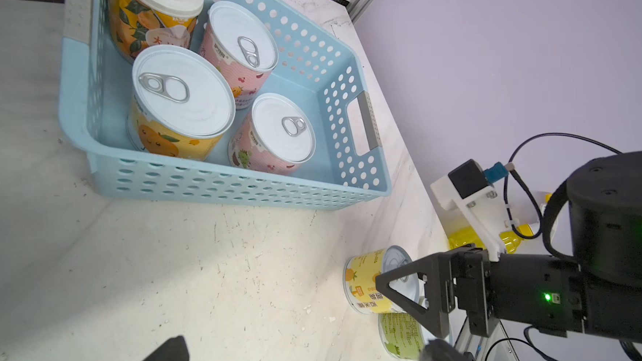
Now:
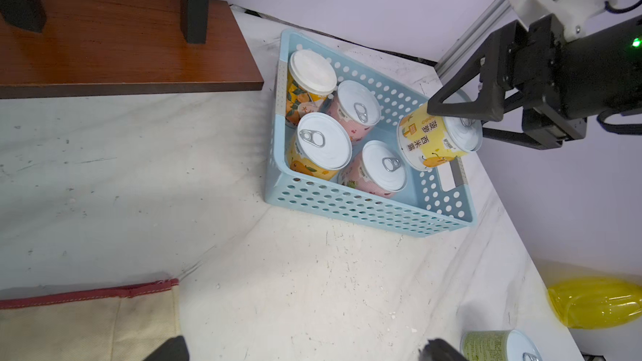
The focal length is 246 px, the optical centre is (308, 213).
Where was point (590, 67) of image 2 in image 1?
moved
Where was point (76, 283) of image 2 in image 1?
out of view
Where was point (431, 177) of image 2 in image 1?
[345, 139]
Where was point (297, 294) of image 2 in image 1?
[170, 324]
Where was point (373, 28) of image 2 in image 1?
out of view
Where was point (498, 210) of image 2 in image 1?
[409, 168]
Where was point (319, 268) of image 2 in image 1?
[206, 276]
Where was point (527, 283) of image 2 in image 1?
[433, 237]
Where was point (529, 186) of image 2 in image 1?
[434, 142]
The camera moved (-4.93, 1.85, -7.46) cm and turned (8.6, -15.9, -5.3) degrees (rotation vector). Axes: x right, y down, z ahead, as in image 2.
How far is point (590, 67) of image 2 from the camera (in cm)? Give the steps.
Match in image 1: it moved, so can't triangulate
Depth ≈ 18.9 cm
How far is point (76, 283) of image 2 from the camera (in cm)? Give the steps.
Match in image 1: out of view, so can't triangulate
Depth ≈ 20.3 cm
